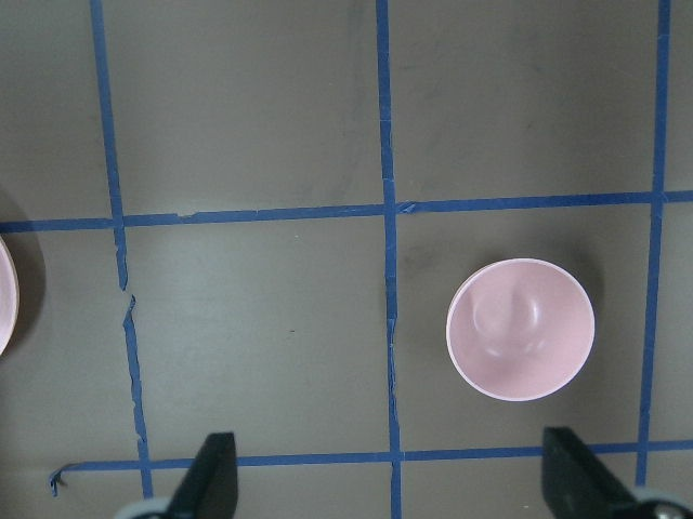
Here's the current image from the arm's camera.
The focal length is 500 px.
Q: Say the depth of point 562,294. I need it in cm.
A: Around 41.8 centimeters
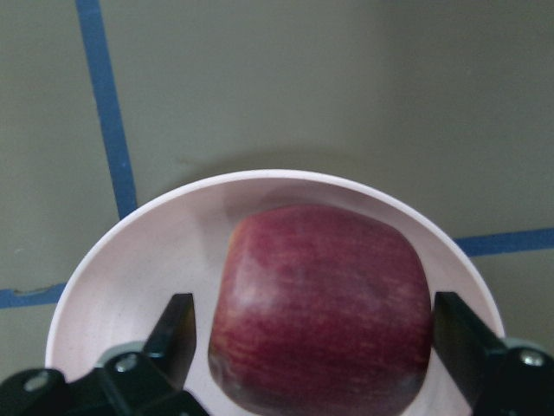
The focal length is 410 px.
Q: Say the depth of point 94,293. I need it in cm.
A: Around 17.1 centimeters
